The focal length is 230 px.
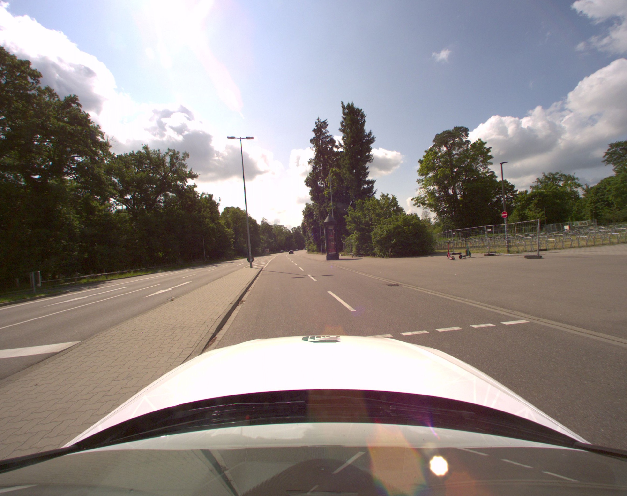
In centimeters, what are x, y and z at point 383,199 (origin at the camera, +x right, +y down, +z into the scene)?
(731, -513, 2604)

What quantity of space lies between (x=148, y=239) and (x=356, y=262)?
1342 inches

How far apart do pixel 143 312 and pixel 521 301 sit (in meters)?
10.0

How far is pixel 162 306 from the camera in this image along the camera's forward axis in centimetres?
689

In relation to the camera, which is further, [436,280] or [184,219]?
[184,219]

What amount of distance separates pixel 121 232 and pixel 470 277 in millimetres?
38555

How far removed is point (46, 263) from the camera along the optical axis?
943 inches

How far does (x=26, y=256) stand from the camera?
20282mm

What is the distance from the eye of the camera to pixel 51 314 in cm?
744

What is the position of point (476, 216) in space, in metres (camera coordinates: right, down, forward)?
(27.96, -5.17, 41.47)

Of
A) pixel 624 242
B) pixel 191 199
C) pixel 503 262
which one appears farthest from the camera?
pixel 191 199

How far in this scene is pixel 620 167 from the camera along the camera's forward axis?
44908 mm

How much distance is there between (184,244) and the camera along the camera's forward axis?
50.8 metres

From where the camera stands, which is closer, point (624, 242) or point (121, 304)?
point (121, 304)

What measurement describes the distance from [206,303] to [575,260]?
14962 millimetres

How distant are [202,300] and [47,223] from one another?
95.6ft

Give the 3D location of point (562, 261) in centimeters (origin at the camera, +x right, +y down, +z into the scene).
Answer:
(1089, 67, 1043)

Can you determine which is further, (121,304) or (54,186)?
(54,186)

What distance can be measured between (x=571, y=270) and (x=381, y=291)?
277 inches

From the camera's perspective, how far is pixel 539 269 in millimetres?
9328

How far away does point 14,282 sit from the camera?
1942 centimetres

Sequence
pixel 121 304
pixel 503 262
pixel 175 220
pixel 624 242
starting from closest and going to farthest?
1. pixel 121 304
2. pixel 503 262
3. pixel 624 242
4. pixel 175 220

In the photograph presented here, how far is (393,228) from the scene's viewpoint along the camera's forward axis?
2151cm
